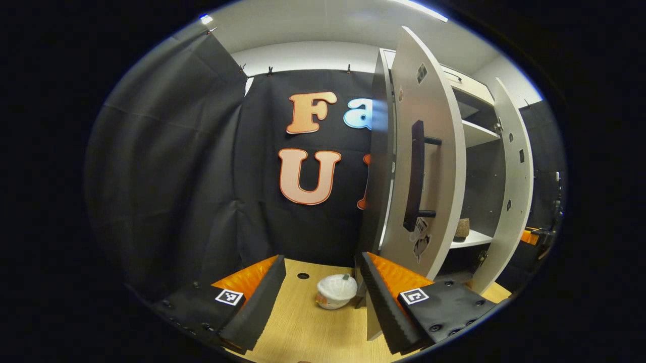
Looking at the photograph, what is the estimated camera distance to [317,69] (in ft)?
2.62

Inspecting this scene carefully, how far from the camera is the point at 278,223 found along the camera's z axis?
2.748 feet

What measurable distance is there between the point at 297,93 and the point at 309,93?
7.8cm

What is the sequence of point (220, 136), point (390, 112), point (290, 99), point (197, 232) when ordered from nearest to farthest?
1. point (390, 112)
2. point (197, 232)
3. point (220, 136)
4. point (290, 99)

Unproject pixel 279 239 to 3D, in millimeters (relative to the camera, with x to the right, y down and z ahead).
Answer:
(-245, 354, 849)

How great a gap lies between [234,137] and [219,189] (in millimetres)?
329

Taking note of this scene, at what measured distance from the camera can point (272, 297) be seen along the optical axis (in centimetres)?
9.0

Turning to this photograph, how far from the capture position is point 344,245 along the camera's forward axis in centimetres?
80.1

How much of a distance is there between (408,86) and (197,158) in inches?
30.71

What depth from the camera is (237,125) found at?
0.77 m

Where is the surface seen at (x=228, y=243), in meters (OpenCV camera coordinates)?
(-0.496, 0.349, 0.697)

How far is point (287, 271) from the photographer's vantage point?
0.71 m

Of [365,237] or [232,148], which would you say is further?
[232,148]

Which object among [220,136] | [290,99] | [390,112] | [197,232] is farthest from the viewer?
[290,99]

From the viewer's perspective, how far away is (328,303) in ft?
1.31

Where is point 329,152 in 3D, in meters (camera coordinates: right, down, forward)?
(0.034, -0.185, 0.778)

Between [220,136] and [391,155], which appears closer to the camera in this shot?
[391,155]

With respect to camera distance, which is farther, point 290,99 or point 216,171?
point 290,99

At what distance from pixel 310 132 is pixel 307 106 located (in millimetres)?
188

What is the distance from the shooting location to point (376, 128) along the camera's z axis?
0.56m

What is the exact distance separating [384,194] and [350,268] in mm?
656

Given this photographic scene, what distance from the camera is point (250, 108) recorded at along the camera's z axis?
795 mm

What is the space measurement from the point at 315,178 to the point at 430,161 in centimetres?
64.2
